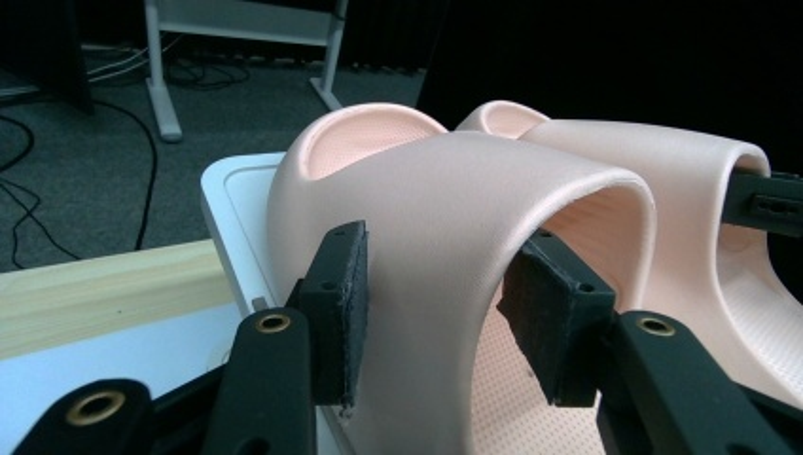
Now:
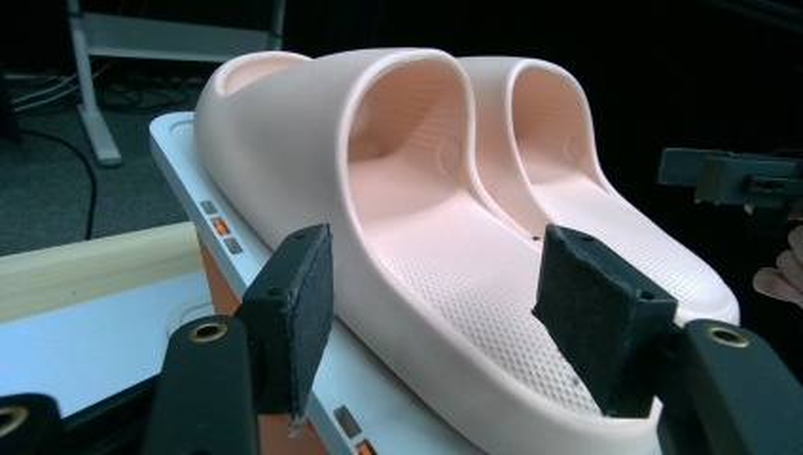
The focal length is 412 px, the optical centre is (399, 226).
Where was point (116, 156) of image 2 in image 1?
[177, 131]
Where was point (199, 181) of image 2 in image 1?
[255, 262]
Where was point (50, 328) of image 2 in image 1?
[92, 358]
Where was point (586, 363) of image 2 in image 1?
on the gripper
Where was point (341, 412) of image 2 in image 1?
out of view
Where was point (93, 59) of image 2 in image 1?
[163, 34]
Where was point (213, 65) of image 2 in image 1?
[275, 45]
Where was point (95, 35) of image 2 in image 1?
[167, 10]
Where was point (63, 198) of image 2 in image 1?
[127, 170]
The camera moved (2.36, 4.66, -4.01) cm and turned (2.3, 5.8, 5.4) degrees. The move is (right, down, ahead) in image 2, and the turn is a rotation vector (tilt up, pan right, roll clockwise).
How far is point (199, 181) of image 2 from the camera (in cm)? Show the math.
In image 1: (255, 262)
Lens distortion: small
Without the rotation = (255, 262) rotated by (-2.3, -5.8, -5.4) degrees = (211, 297)
Parallax in y = 297 - 181 = 116 px
Pixels from centre = 297 - 226 = 71 px
Depth = (focal length × move down - pixels from centre × move ahead) / parallax = (412 × 4.66 - 71 × (-4.01)) / 116 = (1919.92 - (-284.71)) / 116 = 2204.63 / 116 = 19.0 cm
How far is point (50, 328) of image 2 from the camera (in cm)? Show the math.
In image 1: (92, 358)
Lens distortion: small
Without the rotation = (92, 358) rotated by (-2.3, -5.8, -5.4) degrees = (32, 422)
Parallax in y = 422 - 328 = 94 px
Pixels from centre = 422 - 226 = 196 px
Depth = (focal length × move down - pixels from centre × move ahead) / parallax = (412 × 4.66 - 196 × (-4.01)) / 94 = (1919.92 - (-785.96)) / 94 = 2705.88 / 94 = 28.8 cm
